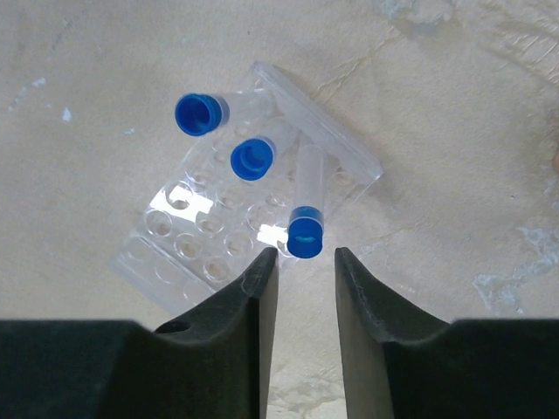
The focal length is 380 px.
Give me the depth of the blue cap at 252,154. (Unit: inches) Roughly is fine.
5 inches

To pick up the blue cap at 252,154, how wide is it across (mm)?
14 millimetres

